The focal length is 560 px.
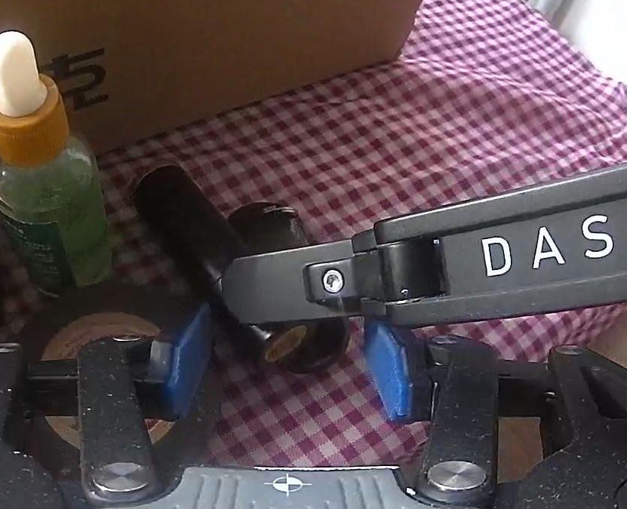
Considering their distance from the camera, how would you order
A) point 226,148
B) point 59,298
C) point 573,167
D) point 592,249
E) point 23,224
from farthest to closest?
point 573,167 > point 226,148 > point 59,298 > point 23,224 > point 592,249

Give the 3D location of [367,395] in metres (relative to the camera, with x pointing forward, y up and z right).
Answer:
(0.173, -0.044, 0.017)

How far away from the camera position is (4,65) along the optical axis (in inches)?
3.93

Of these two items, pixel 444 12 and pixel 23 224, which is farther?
pixel 444 12

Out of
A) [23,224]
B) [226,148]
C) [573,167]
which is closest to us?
[23,224]

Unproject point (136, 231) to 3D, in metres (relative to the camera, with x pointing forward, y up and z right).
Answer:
(0.186, 0.007, -0.060)

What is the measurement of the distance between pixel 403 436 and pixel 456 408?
0.092 m

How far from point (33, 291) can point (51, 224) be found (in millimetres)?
44

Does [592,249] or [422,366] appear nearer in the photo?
[592,249]

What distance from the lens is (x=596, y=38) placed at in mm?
986

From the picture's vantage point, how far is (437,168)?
0.227 meters

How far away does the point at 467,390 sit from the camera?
0.086 m

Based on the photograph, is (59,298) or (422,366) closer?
(422,366)

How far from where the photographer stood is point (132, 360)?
0.334 ft

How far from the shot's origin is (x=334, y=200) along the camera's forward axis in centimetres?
20.8

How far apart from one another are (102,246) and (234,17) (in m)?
0.087

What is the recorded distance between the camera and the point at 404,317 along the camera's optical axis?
0.297 ft

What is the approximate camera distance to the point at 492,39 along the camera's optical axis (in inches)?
11.26

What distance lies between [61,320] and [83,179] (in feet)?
0.144

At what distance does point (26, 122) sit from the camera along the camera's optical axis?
111mm

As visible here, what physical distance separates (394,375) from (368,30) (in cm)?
16.9

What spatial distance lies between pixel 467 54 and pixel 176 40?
0.544ft

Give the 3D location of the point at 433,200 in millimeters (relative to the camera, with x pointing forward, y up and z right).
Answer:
(218, 21, 47)
